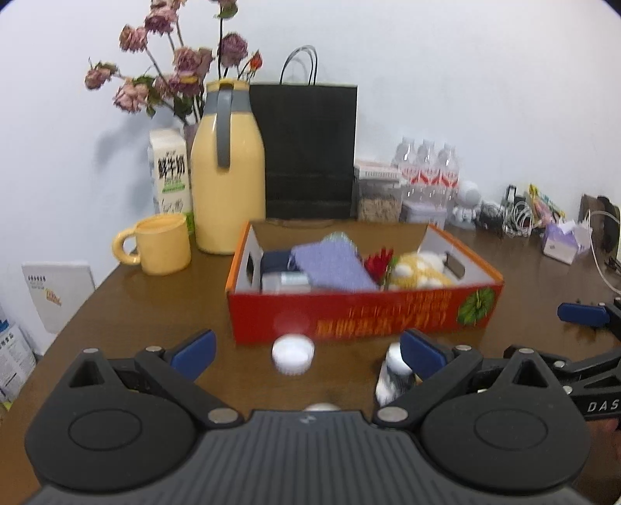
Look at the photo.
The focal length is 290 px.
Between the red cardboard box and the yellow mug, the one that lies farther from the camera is the yellow mug.
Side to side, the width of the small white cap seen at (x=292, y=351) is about 4.0 cm.
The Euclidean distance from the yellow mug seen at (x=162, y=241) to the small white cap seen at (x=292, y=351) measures 28.3 cm.
